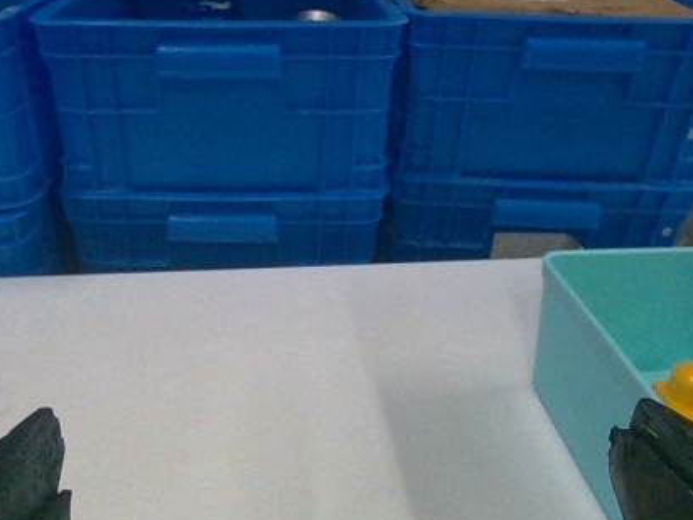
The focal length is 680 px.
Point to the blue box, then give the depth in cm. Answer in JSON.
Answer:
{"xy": [575, 382], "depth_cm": 41.8}

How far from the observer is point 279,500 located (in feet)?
1.286

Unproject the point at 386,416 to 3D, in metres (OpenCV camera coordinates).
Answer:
(0.026, 0.104, 0.458)

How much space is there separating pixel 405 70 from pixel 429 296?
0.714ft

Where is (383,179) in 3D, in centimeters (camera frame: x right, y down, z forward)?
(3.4, -7.6, 65.5)

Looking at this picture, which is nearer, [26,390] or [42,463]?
[42,463]

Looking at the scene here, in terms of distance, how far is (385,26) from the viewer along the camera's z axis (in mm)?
570

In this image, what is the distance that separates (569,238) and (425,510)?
0.413 meters

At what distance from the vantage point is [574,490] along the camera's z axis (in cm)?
41.0

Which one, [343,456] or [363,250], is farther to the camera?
[363,250]

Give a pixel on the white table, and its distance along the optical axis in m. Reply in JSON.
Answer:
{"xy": [204, 382], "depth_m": 0.479}

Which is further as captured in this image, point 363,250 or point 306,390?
point 363,250

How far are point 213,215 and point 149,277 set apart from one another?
8.6 cm

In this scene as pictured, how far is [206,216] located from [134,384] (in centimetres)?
20.3

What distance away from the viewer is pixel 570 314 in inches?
16.22

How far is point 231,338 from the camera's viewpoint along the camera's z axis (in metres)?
0.524

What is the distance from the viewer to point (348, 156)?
0.629 metres

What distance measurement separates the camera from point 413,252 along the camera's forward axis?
73.4 centimetres

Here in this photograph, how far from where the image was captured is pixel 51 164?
23.97 inches
